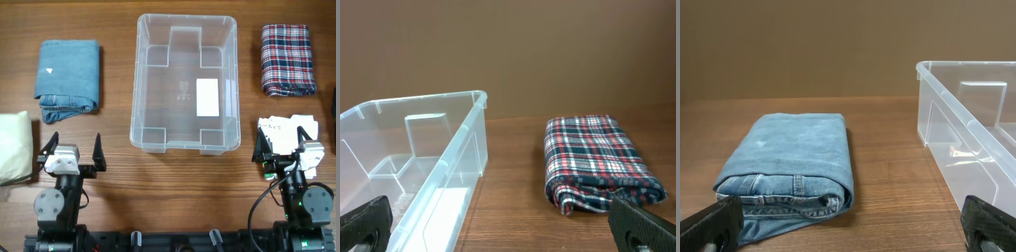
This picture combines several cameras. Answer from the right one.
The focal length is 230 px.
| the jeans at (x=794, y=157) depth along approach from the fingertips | 19.4 centimetres. |
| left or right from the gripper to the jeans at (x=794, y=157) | Left. |
